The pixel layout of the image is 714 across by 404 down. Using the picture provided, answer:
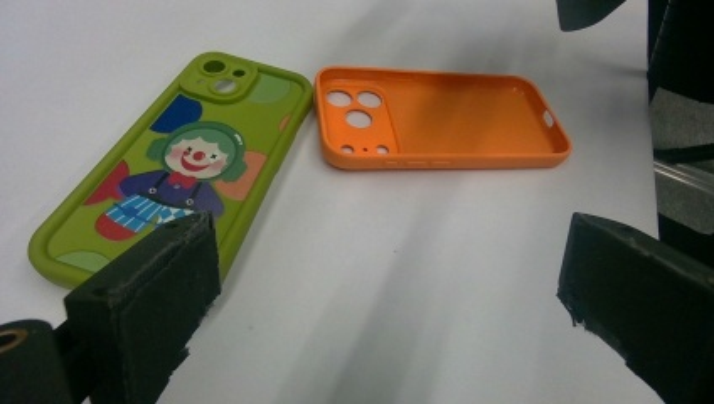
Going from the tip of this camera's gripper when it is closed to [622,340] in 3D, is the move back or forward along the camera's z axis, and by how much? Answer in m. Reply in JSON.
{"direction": "back", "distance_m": 0.042}

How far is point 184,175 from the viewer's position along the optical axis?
172mm

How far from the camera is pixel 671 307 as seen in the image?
62 mm

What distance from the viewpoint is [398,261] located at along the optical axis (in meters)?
0.173

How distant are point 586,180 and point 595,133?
0.157 feet

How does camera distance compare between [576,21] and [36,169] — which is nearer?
[576,21]

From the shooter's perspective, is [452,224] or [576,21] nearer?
[576,21]

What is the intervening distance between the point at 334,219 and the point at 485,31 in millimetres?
227

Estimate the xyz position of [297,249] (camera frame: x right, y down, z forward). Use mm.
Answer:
(-28, 22, 170)

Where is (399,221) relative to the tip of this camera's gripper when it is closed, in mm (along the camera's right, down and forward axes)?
(12, 2, 73)

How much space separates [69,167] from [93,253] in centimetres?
6.3

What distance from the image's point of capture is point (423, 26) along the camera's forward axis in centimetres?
29.5

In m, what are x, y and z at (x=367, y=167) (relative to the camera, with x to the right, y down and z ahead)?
(0.006, -0.019, 0.198)

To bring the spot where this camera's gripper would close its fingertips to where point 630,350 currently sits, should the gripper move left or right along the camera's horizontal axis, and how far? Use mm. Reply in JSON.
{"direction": "right", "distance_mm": 43}

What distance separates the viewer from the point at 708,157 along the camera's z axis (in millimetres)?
1033

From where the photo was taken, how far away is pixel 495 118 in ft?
0.785

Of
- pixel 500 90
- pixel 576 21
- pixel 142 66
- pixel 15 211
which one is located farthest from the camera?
pixel 500 90

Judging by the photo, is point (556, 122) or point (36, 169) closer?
point (36, 169)

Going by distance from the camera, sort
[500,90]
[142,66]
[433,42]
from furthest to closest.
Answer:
[433,42] > [500,90] > [142,66]

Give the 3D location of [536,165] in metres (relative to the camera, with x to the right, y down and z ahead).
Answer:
(0.108, -0.022, 0.219)

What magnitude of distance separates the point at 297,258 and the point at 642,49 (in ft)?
1.166

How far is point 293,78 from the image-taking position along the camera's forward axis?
219mm

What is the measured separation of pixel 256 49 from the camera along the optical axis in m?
0.250

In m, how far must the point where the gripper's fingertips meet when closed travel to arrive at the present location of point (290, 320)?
0.068

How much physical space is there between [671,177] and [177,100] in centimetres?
144.1

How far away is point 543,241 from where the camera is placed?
192 mm

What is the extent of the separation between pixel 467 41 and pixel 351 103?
0.425 feet
